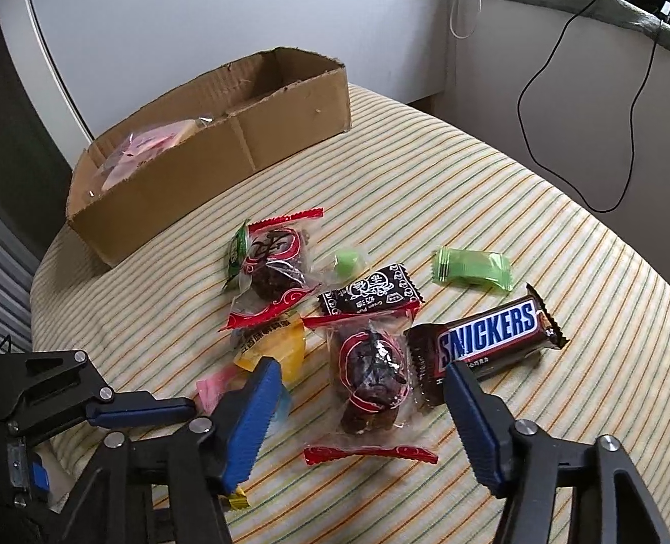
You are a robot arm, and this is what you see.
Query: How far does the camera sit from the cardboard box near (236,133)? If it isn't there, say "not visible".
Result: Roughly 20.4 cm from the viewpoint.
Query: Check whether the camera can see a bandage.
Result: No
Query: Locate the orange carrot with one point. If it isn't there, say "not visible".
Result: not visible
